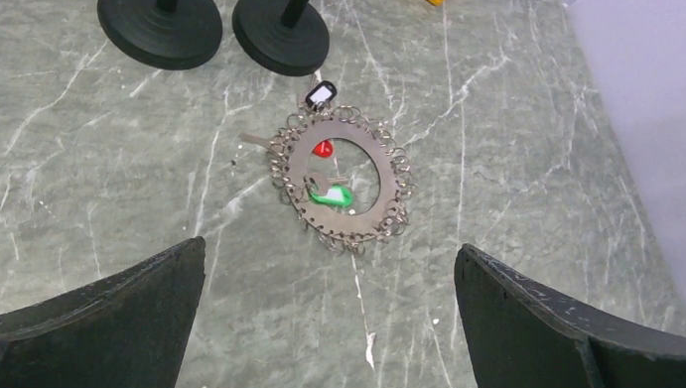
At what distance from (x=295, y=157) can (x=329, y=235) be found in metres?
0.085

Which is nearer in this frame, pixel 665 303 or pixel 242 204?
pixel 242 204

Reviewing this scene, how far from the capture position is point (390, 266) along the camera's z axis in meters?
0.440

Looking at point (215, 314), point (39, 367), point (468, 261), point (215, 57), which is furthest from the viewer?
point (215, 57)

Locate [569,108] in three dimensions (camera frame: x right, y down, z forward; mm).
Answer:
(387, -146, 727)

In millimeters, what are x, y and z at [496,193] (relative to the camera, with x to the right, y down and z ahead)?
(201, -1, 559)

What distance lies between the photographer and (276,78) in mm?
457

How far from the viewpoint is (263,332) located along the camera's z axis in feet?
1.168

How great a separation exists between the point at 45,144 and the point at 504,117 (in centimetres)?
55.9

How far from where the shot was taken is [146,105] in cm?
37.8

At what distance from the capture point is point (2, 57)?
0.337 meters

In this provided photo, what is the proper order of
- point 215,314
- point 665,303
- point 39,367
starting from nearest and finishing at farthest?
point 39,367 → point 215,314 → point 665,303

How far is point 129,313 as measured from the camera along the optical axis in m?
0.098

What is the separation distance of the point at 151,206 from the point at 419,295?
27.0cm

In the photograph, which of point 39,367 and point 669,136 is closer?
point 39,367

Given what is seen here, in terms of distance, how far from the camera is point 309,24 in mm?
484

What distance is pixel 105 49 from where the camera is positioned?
1.244 feet

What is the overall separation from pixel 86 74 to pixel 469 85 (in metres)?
0.472

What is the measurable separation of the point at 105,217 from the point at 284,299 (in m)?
0.158

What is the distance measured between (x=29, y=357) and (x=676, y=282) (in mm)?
895

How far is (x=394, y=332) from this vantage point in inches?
16.31

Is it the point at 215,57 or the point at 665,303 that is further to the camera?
the point at 665,303

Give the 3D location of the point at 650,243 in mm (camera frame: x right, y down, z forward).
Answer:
(513, 83, 702)
